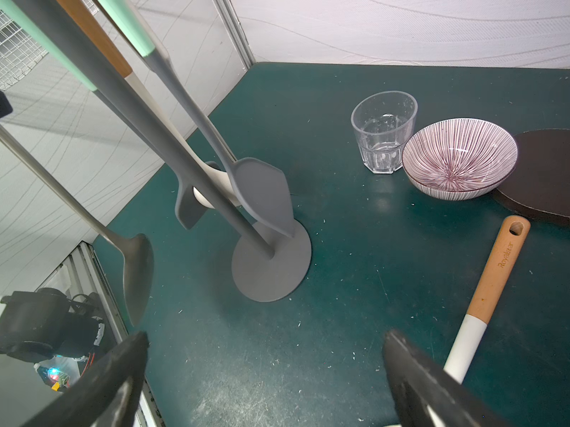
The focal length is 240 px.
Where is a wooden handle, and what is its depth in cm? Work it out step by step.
Position in the image: (516, 226)
Edges: (477, 318), (519, 216)
Size in pixels = √((519 - 477)² + (318 - 216)²) = 110 px
True size ≈ 12.2 cm
Distance from the camera = focal length × true size / size in pixels = 240 × 12.2 / 110 = 26.6 cm
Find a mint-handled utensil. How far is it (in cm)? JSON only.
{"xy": [259, 181], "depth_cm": 29.9}
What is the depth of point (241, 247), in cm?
43.0
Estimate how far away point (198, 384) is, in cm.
33.5
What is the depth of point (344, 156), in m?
0.45
